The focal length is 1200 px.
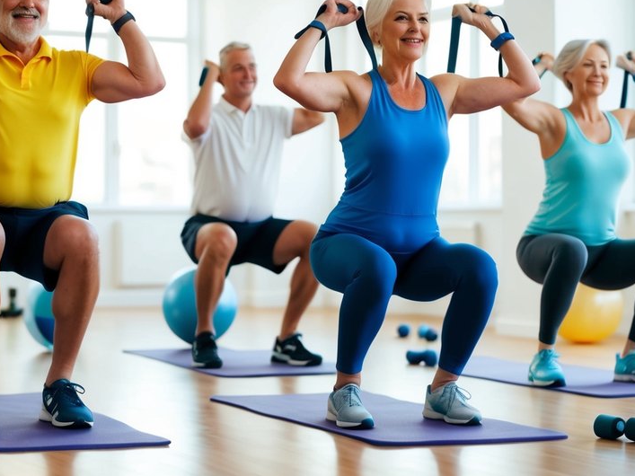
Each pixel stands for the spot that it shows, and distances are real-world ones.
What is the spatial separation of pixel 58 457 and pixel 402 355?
2.81 metres

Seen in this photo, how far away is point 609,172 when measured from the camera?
14.0ft

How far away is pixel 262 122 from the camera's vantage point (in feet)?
16.1

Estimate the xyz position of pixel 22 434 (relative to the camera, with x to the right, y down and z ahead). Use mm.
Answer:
(-724, 481, 2932)

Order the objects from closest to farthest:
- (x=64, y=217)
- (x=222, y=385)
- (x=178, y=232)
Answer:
(x=64, y=217)
(x=222, y=385)
(x=178, y=232)

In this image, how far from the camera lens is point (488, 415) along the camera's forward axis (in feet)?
11.3

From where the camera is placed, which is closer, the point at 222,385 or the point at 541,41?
the point at 222,385

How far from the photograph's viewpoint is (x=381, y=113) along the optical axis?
3.17 metres

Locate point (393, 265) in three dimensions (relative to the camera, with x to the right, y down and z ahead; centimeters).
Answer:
(19, 7, 309)

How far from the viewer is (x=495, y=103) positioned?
3.36 meters

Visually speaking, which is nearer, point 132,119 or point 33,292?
point 33,292

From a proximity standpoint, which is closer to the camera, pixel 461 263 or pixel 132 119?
pixel 461 263

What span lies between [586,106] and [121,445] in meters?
2.29

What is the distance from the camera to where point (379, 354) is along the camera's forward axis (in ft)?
17.5

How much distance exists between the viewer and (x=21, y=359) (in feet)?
16.3

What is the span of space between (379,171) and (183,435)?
33.4 inches

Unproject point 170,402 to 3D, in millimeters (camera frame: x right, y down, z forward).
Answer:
(-449, 502, 3661)

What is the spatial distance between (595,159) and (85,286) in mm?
2031

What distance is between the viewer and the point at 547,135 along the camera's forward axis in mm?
4281

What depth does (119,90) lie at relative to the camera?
3.09 m

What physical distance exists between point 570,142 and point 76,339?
2.02 m

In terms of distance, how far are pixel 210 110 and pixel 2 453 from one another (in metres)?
2.31

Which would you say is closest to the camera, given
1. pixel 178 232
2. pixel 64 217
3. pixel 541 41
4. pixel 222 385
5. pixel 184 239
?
pixel 64 217
